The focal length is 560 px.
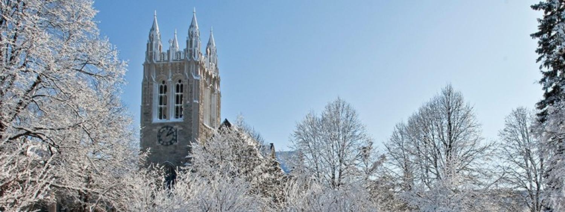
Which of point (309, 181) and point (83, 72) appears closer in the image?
point (83, 72)

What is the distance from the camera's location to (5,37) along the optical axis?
9.17 m

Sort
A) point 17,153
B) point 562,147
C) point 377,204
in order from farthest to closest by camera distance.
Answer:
point 377,204 > point 562,147 > point 17,153

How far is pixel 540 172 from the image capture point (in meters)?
22.8

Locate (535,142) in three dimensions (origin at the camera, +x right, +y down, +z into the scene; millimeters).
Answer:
(7191, 1051, 15867)

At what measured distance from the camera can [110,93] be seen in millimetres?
21391

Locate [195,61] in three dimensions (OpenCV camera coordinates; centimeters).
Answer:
(-632, -322, 4038)

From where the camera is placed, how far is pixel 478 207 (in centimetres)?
1948

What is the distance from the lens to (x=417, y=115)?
83.7ft

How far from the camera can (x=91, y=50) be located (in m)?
10.8

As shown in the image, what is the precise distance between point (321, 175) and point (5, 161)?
55.0 feet

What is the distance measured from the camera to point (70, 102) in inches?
402

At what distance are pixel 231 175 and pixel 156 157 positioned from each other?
14538mm

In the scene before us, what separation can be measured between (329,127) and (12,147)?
16.4 metres

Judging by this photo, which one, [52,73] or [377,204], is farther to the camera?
[377,204]

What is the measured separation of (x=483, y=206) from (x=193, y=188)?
10588 millimetres

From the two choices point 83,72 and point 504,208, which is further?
point 504,208

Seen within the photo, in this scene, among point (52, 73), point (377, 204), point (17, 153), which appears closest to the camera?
point (17, 153)

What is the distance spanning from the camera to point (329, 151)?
78.6 ft

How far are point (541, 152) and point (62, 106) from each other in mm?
12111

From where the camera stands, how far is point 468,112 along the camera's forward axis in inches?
933

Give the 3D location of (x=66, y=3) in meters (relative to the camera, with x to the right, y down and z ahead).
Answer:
(-4.13, -1.96, 10.62)

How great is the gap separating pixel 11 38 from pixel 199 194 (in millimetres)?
6625
